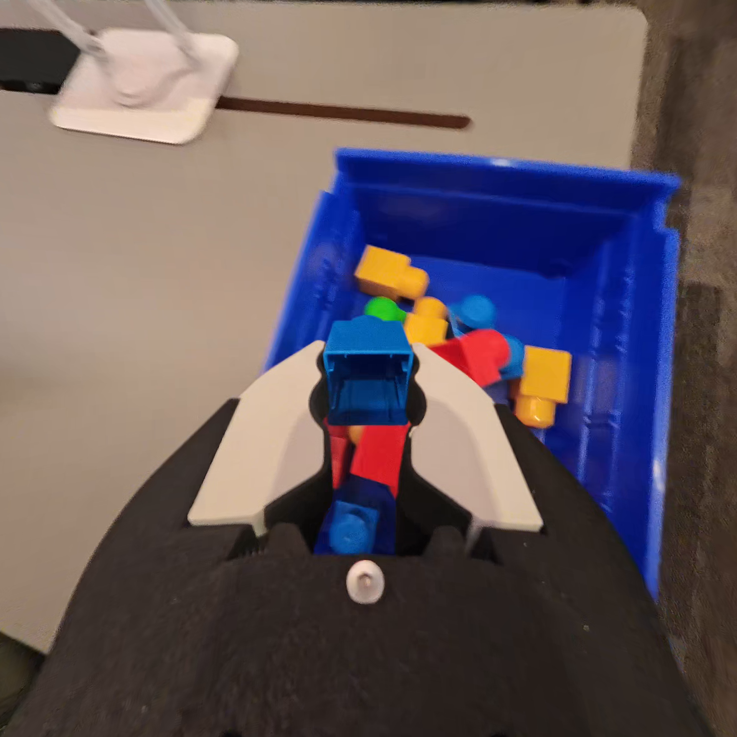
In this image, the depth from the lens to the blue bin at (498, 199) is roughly 21.9 centimeters.
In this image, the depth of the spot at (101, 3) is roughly 45.4 centimeters.
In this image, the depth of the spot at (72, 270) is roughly 35.3 centimeters.
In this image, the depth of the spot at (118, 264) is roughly 34.6 centimeters.
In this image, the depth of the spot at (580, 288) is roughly 25.0 centimeters.
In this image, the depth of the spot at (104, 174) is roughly 37.9 centimeters.
